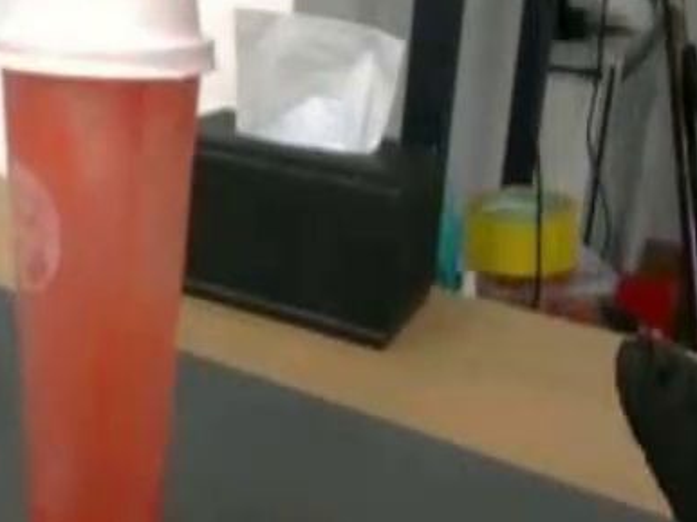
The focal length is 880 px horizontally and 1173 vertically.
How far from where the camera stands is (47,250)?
31.8cm

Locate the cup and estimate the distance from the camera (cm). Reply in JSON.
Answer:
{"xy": [96, 309], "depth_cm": 32.2}

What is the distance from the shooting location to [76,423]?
0.333 metres

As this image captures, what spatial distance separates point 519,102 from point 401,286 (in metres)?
0.772

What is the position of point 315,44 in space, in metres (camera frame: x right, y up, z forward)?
(-0.028, 0.120, 0.667)

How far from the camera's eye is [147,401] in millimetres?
342

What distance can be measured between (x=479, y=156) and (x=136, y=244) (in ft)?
3.178

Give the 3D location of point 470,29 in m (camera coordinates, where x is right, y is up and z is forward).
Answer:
(0.138, 0.207, 1.126)

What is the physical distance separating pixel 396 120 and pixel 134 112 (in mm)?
674

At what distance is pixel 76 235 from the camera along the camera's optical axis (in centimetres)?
31.5

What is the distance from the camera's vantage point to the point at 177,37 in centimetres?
31.5

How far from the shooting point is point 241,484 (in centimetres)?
45.9

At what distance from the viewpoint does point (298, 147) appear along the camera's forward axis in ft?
2.212

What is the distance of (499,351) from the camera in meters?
0.656

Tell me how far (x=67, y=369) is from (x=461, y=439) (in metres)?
0.273
